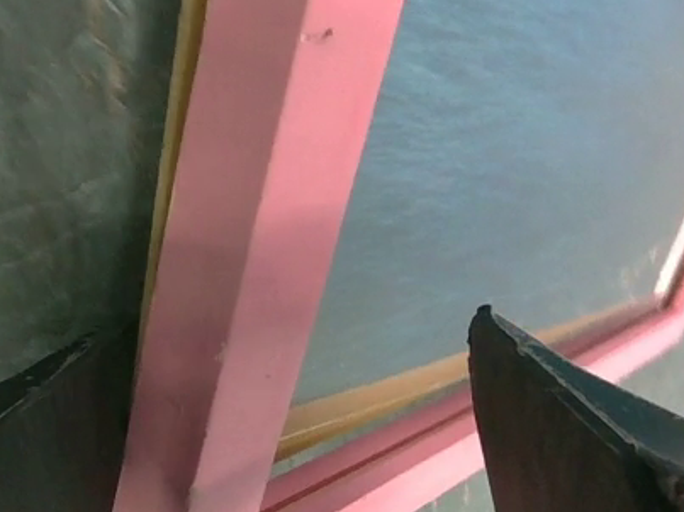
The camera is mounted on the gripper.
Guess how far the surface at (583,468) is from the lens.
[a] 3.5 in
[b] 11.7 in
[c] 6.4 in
a
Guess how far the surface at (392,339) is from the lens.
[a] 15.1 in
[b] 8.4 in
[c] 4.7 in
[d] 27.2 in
b
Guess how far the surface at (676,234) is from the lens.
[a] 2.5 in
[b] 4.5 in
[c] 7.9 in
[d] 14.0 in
d
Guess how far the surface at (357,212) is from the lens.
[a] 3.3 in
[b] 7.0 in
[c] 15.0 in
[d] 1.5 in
b
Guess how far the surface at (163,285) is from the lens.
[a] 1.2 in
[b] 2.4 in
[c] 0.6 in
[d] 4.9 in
d
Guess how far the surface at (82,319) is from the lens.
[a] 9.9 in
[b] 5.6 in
b
